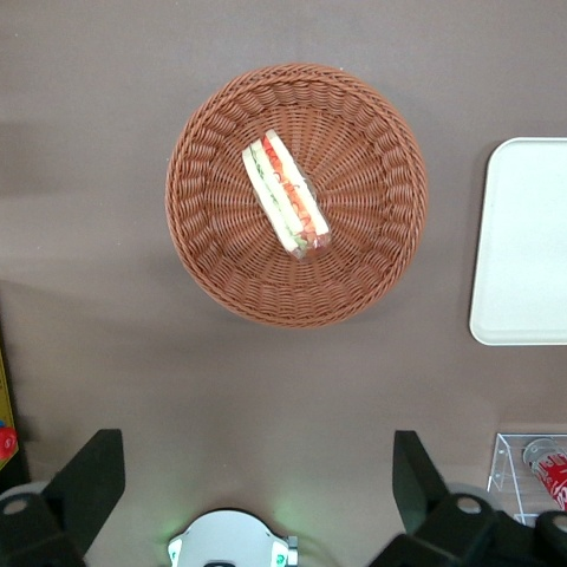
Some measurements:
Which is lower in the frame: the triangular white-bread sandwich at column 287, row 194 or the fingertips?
In the frame, the fingertips appear lower than the triangular white-bread sandwich at column 287, row 194.
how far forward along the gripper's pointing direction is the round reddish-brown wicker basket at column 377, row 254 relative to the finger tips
40.3 centimetres.
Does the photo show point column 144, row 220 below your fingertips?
No.
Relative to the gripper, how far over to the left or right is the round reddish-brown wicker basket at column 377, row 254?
Probably 11.3 centimetres right.
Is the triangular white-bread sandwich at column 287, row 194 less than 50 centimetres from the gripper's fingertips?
Yes
